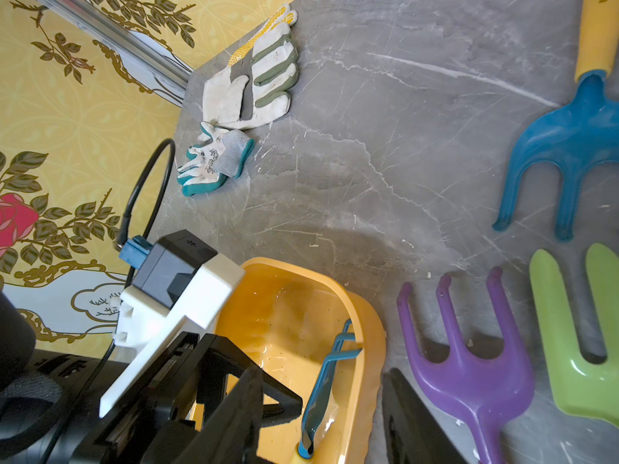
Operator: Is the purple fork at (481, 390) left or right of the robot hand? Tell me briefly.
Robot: Horizontally, the purple fork at (481, 390) is offset from the gripper to the right.
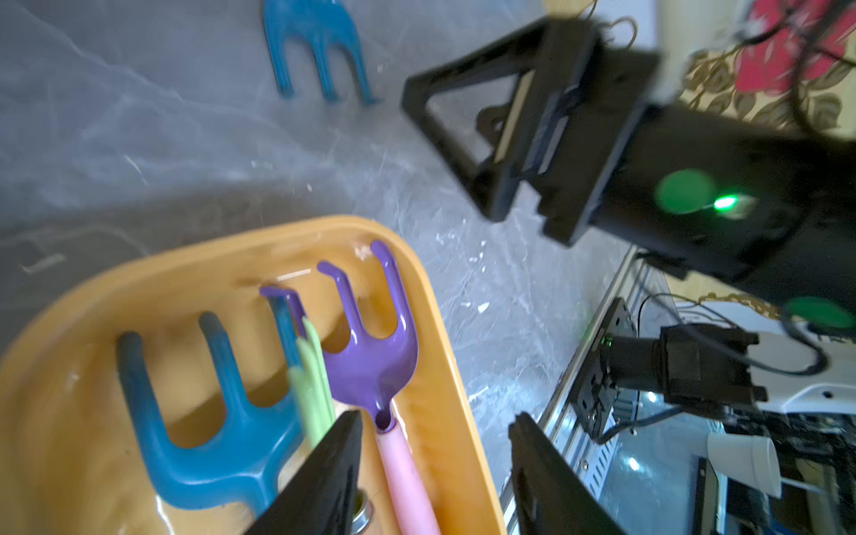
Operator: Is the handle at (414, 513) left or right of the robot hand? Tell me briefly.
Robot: Horizontally, the handle at (414, 513) is offset from the gripper to the left.
